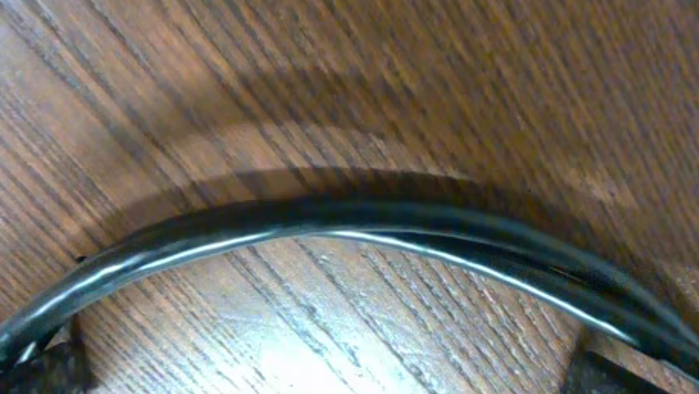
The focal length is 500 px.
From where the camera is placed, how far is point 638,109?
8.0cm

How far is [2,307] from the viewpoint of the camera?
0.091 metres

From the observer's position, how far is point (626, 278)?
8.9cm

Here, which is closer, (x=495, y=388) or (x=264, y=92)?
(x=264, y=92)

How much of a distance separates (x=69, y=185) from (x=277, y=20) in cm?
4.5

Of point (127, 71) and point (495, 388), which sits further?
point (495, 388)

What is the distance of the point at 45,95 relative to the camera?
0.077 metres

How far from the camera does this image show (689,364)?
3.49 inches

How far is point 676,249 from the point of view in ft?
0.293

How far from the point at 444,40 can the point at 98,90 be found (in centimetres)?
5.5

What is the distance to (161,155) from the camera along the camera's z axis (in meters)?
0.081

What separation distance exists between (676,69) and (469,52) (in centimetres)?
3.3

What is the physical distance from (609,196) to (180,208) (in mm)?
73

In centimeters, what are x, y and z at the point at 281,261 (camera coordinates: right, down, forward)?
(-1.2, 1.2, 8.8)

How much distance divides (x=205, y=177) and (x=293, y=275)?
0.077 ft

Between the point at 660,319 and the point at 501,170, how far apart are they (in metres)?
0.042

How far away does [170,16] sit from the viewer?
0.074 m

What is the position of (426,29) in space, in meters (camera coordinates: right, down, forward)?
(0.011, -0.025, 0.075)

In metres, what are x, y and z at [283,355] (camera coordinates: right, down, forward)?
(-0.013, 0.031, 0.095)

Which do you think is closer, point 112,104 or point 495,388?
point 112,104

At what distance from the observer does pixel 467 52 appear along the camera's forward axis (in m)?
0.076
